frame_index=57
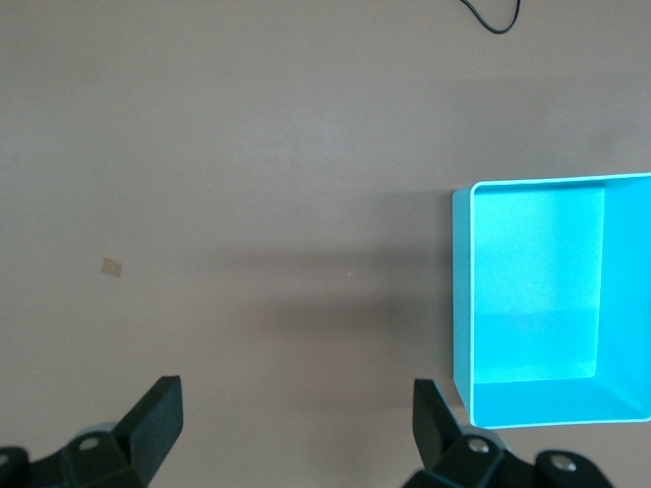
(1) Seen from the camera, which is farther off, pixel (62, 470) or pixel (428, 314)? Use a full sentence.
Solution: Comparing pixel (62, 470) with pixel (428, 314), the object at greater depth is pixel (428, 314).
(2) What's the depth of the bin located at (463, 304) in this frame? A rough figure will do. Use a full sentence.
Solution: The bin located at (463, 304) appears at a camera distance of 0.53 meters.
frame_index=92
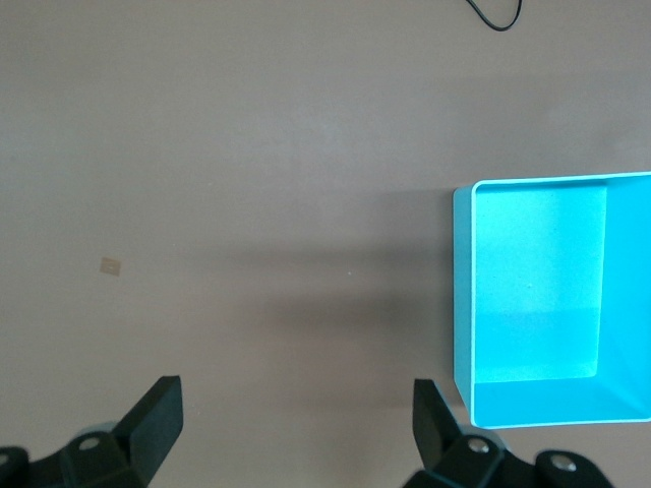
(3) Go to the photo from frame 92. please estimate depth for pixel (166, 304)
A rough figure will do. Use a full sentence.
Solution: From where the picture was taken, pixel (166, 304) is about 0.58 meters away.
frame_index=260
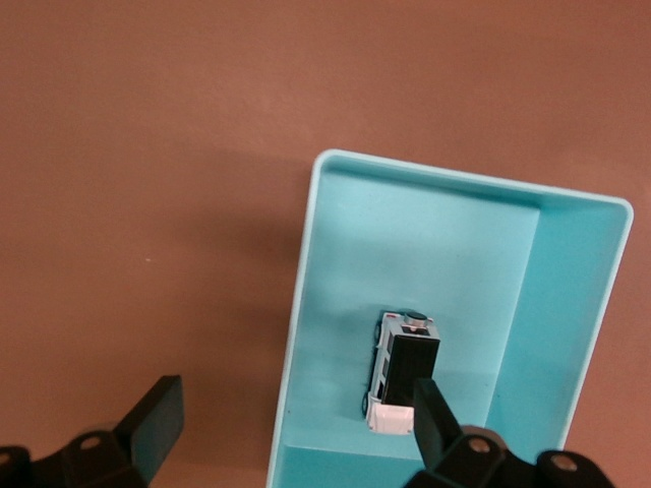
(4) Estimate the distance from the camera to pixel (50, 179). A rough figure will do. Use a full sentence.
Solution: Pixel (50, 179) has a depth from the camera of 0.36 meters.
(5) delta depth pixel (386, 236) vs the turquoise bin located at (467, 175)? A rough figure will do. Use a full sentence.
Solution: Behind the turquoise bin located at (467, 175), at a greater camera distance, sits pixel (386, 236), by 0.11 meters.
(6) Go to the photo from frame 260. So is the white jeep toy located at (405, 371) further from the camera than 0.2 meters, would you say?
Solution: Yes.
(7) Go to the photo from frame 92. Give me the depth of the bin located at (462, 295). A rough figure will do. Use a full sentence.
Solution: In camera coordinates, the bin located at (462, 295) has a depth of 0.53 meters.
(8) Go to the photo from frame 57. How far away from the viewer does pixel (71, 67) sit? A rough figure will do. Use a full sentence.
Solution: The image puts pixel (71, 67) at a depth of 0.54 meters.
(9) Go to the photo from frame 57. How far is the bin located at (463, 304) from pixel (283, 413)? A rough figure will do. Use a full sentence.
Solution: The straight-line distance between the bin located at (463, 304) and pixel (283, 413) is 0.32 meters.
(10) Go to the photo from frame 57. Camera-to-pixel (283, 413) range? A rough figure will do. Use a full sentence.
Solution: The distance from the camera to pixel (283, 413) is 0.61 meters.
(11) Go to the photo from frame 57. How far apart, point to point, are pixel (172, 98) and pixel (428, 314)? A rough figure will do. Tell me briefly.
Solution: Straight-line distance, pixel (172, 98) to pixel (428, 314): 0.48 meters.
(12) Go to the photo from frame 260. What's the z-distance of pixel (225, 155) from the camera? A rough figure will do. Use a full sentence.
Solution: From the lens, pixel (225, 155) is about 0.36 meters away.
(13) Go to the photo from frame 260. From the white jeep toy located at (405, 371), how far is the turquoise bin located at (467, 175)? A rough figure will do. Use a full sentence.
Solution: The straight-line distance between the white jeep toy located at (405, 371) and the turquoise bin located at (467, 175) is 0.18 meters.
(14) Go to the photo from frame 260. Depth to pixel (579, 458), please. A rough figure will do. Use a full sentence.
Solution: Judging by eye, pixel (579, 458) is 0.10 meters from the camera.
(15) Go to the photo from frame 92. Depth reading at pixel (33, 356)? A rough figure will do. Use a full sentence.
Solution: Pixel (33, 356) has a depth from the camera of 0.60 meters.
